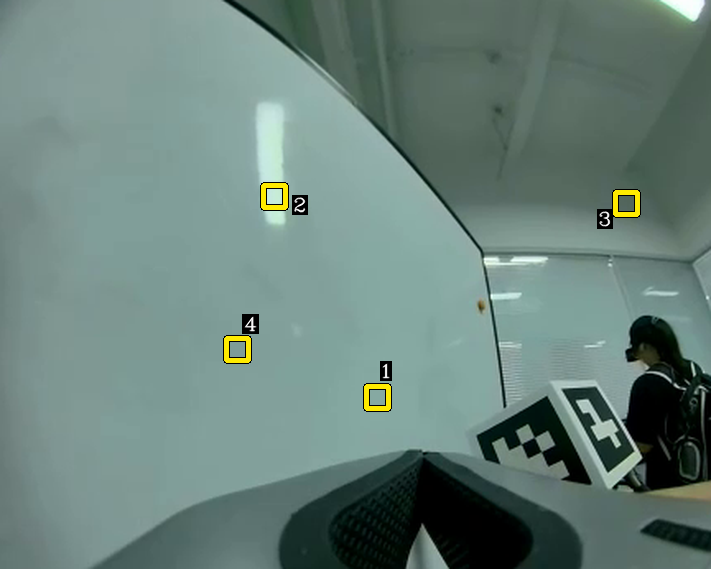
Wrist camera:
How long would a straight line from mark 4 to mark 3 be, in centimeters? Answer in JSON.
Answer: {"value_cm": 333.3}
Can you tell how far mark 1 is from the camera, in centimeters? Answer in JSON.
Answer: {"value_cm": 24.5}
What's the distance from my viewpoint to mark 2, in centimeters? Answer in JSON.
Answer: {"value_cm": 24.1}
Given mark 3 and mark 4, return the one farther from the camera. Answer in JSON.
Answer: {"value": "mark 3"}
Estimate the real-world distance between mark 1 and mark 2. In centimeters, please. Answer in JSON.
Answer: {"value_cm": 22.5}
